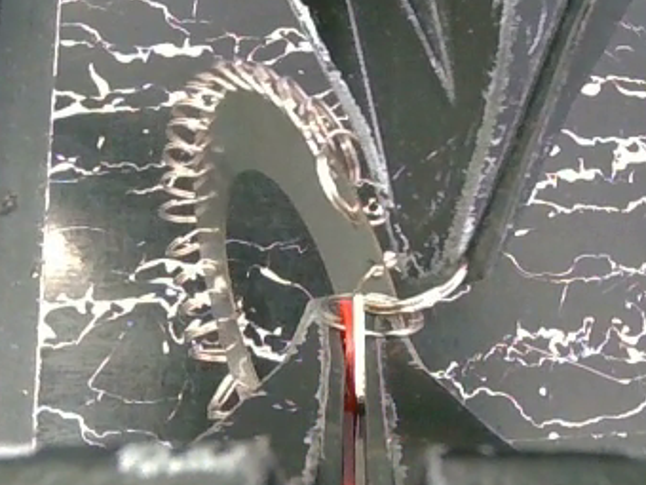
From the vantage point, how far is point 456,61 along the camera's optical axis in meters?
0.124

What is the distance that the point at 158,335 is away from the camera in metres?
0.407

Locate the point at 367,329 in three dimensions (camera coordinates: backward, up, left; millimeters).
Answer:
(-119, -14, -7)

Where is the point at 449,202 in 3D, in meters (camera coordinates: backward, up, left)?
(-0.132, 0.007, -0.023)

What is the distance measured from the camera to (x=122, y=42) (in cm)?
45.3

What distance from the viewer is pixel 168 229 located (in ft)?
1.396

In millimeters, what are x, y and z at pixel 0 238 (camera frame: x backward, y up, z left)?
(-412, 2, 174)

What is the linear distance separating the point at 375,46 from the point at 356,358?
0.198 ft

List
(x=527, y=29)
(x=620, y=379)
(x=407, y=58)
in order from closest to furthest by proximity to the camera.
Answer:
1. (x=527, y=29)
2. (x=407, y=58)
3. (x=620, y=379)

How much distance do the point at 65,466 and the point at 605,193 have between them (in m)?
0.519

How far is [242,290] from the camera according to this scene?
0.426 m

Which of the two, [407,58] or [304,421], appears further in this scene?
[407,58]

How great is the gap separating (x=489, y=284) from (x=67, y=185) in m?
0.257

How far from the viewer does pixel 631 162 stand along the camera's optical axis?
1.713 feet

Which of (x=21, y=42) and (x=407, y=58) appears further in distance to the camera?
(x=21, y=42)

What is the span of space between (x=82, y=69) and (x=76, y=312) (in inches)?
5.72

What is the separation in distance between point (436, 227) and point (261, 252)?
11.99 inches

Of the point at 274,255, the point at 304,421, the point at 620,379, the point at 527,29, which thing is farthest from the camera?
the point at 620,379

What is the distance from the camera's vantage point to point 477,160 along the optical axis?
0.408 feet

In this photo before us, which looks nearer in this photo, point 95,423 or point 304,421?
point 304,421

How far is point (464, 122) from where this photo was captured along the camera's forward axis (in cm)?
12.5

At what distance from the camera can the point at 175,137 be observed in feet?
1.459

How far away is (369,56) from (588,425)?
1.242 ft
